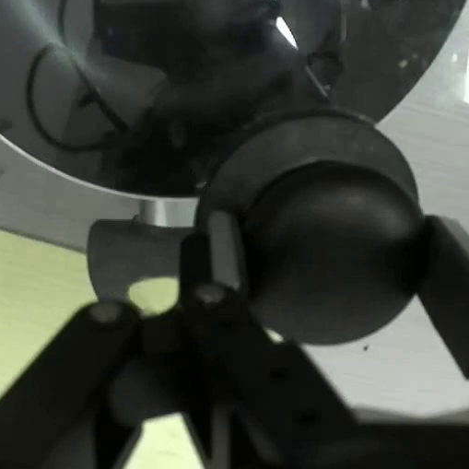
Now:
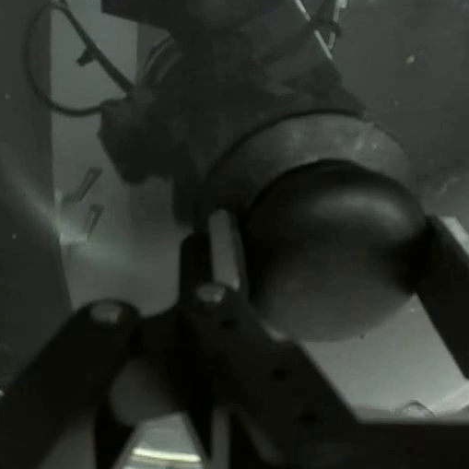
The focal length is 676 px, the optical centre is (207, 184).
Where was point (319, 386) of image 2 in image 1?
on the gripper
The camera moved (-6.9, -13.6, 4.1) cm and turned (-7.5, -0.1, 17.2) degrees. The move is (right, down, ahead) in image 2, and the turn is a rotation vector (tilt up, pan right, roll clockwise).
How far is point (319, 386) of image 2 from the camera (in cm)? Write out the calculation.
In image 1: it moves with the camera, so can't triangulate
Depth ≈ 9.6 cm
